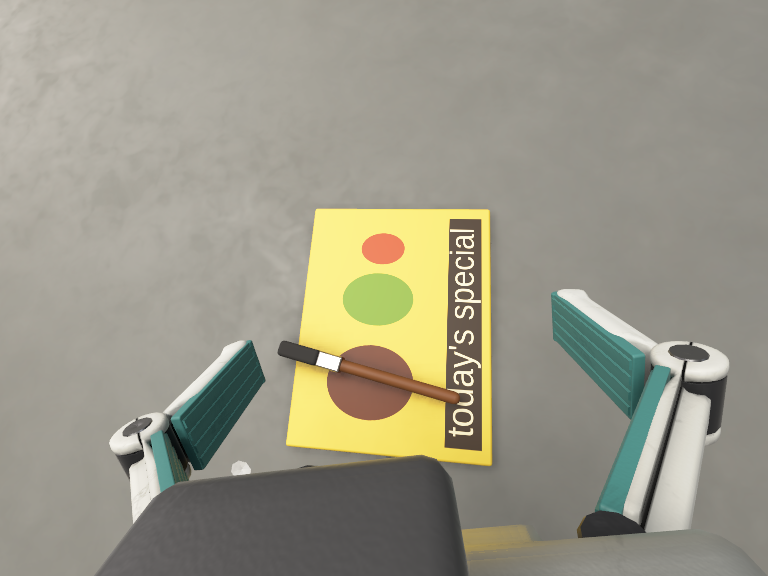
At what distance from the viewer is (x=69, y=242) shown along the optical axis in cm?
44.7

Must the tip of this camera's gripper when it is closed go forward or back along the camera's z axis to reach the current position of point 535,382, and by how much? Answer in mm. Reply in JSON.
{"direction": "forward", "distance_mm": 167}

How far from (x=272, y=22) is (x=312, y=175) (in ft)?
0.869

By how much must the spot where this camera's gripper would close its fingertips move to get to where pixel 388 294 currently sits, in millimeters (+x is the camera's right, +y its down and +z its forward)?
(-2, -18, 201)

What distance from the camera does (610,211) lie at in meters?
0.372

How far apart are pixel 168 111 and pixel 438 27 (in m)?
0.385

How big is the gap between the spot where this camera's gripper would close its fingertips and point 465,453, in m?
0.212

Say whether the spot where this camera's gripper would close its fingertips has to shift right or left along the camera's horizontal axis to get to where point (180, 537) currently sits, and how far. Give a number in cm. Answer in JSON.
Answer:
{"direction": "left", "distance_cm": 2.5}

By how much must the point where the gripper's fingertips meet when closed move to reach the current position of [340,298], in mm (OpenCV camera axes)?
(-54, -13, 207)

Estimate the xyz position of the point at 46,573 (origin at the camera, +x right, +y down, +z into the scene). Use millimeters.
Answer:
(-337, 285, 348)

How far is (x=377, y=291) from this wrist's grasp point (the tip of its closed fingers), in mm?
205

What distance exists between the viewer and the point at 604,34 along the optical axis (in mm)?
429

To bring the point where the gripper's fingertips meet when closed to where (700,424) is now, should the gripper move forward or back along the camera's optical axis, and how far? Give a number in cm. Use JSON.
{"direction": "back", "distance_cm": 8.6}

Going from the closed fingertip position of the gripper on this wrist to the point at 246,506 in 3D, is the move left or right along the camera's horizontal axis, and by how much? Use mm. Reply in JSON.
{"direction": "left", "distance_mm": 20}

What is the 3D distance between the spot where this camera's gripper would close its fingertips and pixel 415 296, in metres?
0.200

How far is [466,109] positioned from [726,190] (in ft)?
0.945

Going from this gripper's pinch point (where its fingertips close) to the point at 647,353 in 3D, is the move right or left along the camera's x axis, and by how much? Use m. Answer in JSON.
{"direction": "right", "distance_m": 0.075}

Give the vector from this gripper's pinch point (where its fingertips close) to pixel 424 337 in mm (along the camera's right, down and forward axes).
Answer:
(34, 26, 185)

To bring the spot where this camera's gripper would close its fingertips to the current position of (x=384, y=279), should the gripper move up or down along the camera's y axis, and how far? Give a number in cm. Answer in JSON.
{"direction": "up", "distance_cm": 3.4}

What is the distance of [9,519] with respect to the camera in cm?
36.6
